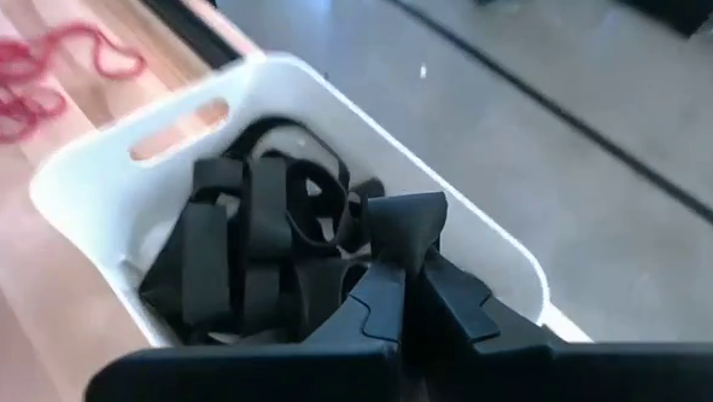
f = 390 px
Q1. Depth of the surface at (425, 167) from the viewer (centimeters)? Just the number.
A1. 18.8

Q2. Depth of the surface at (459, 291) from the viewer (centimeters)? Just the number.
A2. 7.4

Q3. Depth of the surface at (320, 174) from the viewer (centimeters)? Just the number.
A3. 20.5

Q4. Depth of the surface at (185, 174) from the viewer (centimeters)? Just the number.
A4. 22.7

Q5. Depth of the surface at (618, 181) from the viewer (centimeters)? Just the number.
A5. 140.3

Q6. Depth of the surface at (311, 324) from the viewer (centimeters)? Just the number.
A6. 16.7

